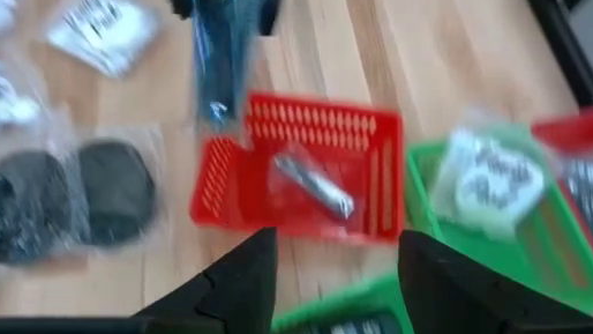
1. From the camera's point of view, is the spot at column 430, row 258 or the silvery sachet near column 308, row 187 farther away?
silvery sachet near column 308, row 187
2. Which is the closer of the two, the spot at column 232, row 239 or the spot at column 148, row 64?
spot at column 232, row 239
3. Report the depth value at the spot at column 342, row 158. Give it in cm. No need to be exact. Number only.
35
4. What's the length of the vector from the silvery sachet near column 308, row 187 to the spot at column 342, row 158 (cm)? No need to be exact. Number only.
5
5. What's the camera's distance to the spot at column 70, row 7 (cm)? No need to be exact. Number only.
38
